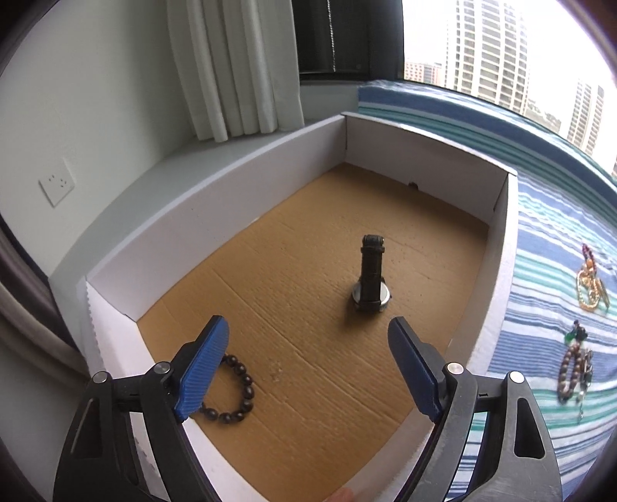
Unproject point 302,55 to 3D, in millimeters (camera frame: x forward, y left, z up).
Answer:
(582, 12, 665)

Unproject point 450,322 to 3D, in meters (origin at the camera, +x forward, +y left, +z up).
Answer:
(0.204, -0.147, -0.067)

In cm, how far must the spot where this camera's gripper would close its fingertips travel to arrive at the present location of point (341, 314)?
10.5

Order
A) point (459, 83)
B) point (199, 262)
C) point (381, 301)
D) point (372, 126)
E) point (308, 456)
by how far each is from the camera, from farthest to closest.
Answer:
point (459, 83) > point (372, 126) > point (199, 262) > point (381, 301) > point (308, 456)

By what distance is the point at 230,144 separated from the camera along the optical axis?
0.562 m

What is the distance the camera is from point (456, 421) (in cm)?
4.7

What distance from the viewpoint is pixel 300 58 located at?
0.592 metres

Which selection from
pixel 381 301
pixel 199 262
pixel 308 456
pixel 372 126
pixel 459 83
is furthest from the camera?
pixel 459 83

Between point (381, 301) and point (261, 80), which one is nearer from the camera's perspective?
point (381, 301)

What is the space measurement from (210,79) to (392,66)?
50.2 cm

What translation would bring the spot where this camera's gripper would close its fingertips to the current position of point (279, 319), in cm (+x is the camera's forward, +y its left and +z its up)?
(10.0, 2.6, -2.8)

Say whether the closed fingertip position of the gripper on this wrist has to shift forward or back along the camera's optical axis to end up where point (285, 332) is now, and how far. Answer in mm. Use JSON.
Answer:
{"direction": "forward", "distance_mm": 91}

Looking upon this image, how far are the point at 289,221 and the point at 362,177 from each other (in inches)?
6.19

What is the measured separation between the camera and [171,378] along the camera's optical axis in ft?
0.220

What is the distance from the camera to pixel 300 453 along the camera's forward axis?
14.7 cm

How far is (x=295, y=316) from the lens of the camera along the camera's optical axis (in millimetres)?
232

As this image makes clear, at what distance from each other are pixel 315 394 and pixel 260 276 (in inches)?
5.60

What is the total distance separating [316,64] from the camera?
0.592 m

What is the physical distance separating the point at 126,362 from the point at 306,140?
35.4cm

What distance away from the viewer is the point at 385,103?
19.27 inches

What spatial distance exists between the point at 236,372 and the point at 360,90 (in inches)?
25.40

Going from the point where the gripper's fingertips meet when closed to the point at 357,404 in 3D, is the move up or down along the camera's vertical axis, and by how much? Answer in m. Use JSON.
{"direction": "down", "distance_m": 0.089}

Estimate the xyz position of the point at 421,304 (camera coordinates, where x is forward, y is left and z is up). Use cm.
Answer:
(22.3, -11.9, -4.9)

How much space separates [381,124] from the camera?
0.325m

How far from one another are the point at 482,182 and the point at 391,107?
1.172 ft

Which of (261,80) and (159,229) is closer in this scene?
(159,229)

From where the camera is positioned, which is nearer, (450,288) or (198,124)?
(450,288)
